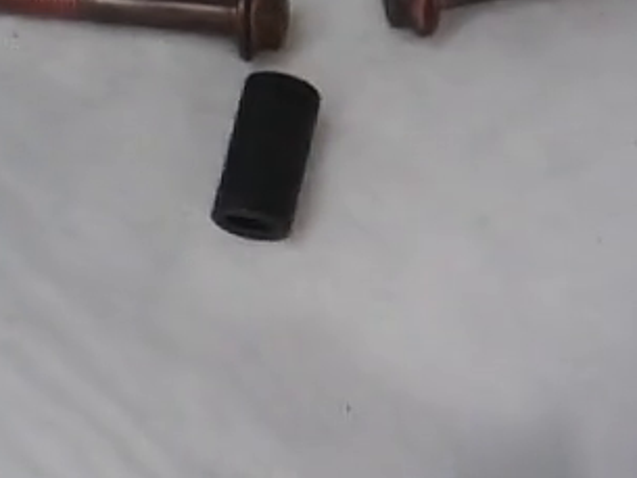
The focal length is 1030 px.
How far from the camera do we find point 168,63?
0.786ft

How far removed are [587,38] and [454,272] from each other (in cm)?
6.7

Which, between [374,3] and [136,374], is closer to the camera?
[136,374]

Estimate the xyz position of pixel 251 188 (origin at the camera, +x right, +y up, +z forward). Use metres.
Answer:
(-0.014, 0.010, 0.213)

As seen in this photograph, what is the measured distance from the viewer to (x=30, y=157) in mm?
232

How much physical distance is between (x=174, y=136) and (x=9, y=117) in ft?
0.121

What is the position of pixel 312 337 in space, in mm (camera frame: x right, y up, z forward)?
(-1, -21, 219)

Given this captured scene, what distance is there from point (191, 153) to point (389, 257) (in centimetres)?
5.0

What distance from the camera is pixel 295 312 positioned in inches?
8.70

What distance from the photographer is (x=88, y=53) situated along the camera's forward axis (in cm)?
24.0

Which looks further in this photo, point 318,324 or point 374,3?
point 374,3

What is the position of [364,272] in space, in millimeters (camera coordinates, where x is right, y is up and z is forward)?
(10, -7, 224)

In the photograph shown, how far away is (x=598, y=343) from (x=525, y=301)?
0.018 meters

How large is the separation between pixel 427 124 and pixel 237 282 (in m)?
0.057

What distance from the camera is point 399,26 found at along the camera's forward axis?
0.793ft

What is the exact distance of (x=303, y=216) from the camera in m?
0.228

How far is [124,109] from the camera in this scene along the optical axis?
236mm

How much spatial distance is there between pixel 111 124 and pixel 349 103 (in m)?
0.054

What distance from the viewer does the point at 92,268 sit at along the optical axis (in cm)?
22.3

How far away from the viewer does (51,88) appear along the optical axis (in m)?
0.237
